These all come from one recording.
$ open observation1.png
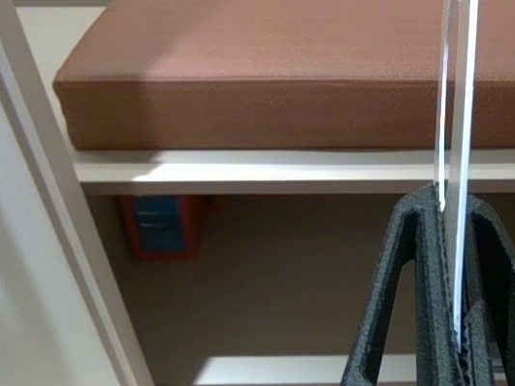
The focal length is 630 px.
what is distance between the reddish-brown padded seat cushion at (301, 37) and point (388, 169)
Roughly 7 in.
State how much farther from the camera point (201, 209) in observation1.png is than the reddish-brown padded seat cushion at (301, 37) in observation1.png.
Roughly 17 in.
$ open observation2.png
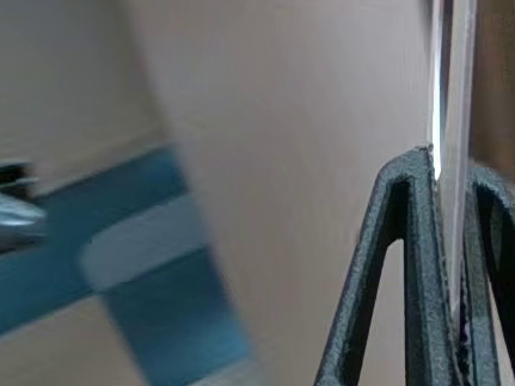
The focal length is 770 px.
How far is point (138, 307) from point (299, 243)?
Roughly 57 in.
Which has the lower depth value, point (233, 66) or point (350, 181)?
Point (350, 181).
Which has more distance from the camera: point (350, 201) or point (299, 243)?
Point (299, 243).
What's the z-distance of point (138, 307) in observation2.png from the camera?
Roughly 93 in.
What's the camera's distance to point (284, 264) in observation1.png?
Roughly 44 in.
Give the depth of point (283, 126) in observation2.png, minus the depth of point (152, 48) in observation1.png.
5 in.
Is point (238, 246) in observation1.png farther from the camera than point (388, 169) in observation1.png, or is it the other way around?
Point (238, 246) in observation1.png.
